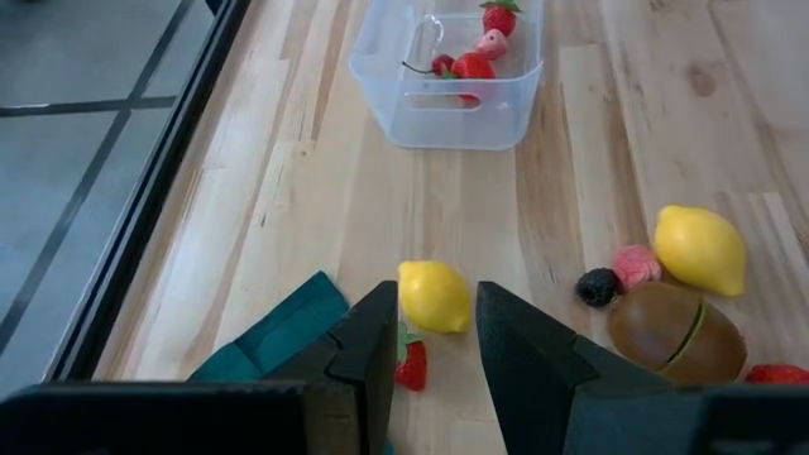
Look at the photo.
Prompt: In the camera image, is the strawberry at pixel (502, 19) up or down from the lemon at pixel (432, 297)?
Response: up

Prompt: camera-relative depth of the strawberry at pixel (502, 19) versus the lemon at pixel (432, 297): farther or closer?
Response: farther

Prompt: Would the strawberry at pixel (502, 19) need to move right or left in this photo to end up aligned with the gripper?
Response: left

